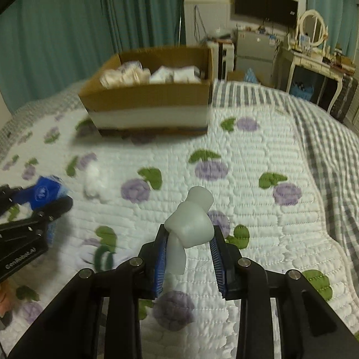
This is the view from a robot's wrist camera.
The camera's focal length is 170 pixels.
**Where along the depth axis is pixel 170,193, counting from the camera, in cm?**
22.6 cm.

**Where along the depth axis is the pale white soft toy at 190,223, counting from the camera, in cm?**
9.9 cm.

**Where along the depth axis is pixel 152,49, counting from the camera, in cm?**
29.5 cm.

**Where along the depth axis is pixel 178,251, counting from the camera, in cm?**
9.7 cm.

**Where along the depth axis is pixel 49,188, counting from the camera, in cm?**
13.9 cm.

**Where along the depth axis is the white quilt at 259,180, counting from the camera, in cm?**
22.1 cm.

